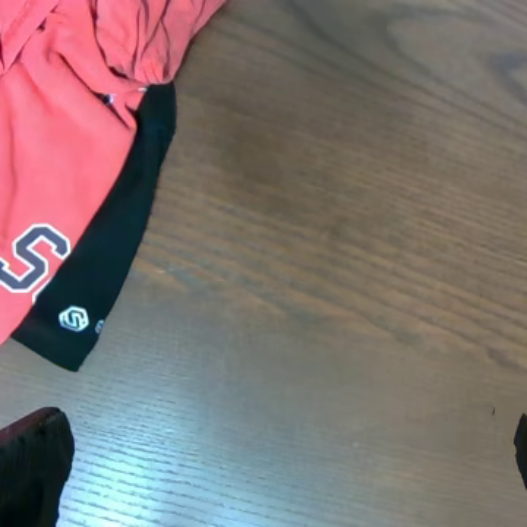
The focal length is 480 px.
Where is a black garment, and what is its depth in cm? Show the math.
Location: (63, 322)
Opposite edges: (44, 355), (175, 119)
Span in pixels = √((175 - 44)² + (355 - 119)²) = 270 px
Actual span ≈ 19.1 cm
Distance from the camera = focal length · actual span / span in pixels = 480 · 19.1 / 270 = 34.0 cm
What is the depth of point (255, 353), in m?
0.35
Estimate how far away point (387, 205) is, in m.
0.38
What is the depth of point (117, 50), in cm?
30.9
